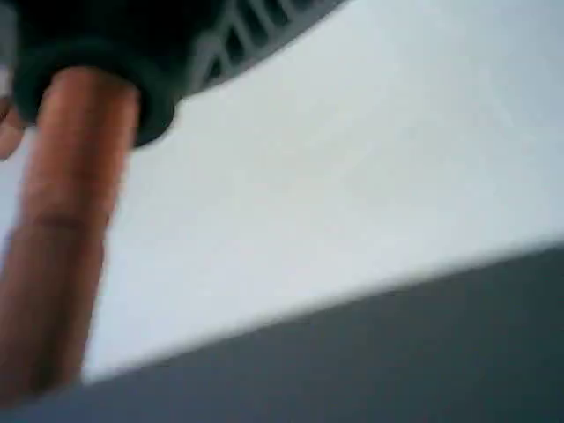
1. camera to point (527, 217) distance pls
Somewhere near 27.7 cm.
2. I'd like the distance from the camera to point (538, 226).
I'd say 27.1 cm.
